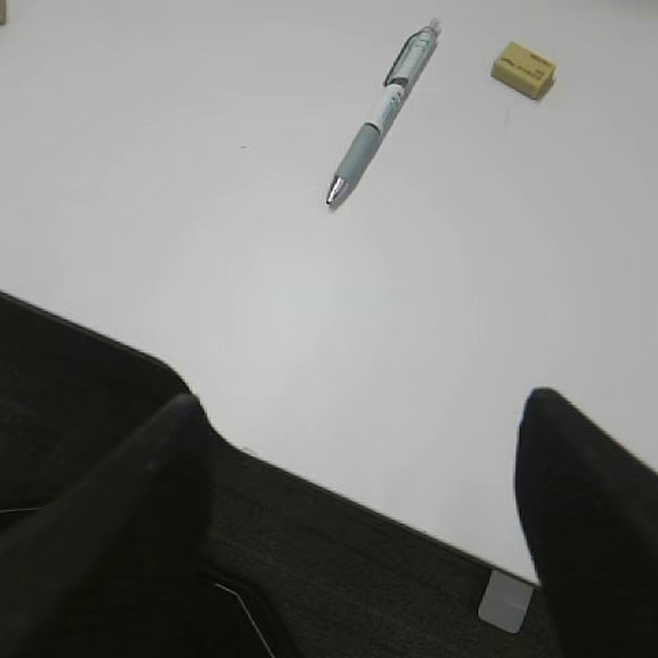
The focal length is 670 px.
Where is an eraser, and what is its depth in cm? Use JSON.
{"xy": [522, 70], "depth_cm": 39.7}
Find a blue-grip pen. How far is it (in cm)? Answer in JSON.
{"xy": [381, 122], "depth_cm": 38.3}
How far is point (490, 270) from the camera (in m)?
0.35
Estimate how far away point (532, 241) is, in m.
0.36
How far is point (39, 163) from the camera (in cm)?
37.6
